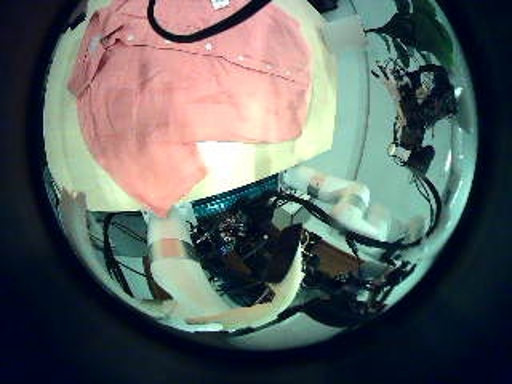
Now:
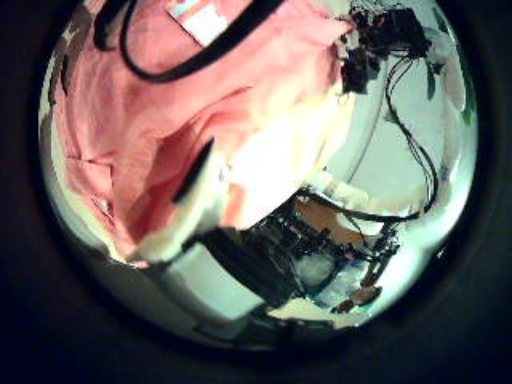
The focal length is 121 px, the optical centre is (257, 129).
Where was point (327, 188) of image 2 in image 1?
[310, 183]
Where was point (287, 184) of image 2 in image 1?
[249, 147]
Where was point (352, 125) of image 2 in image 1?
[340, 145]
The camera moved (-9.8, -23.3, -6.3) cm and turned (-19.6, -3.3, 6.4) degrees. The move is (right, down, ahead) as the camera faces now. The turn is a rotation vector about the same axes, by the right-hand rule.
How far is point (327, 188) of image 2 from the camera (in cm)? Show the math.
Same point in image 1: (310, 183)
Lens distortion: too large to triangulate
Depth ≈ 45.7 cm
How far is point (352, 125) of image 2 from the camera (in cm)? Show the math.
Same point in image 1: (340, 145)
Lens distortion: too large to triangulate
Depth ≈ 97.8 cm
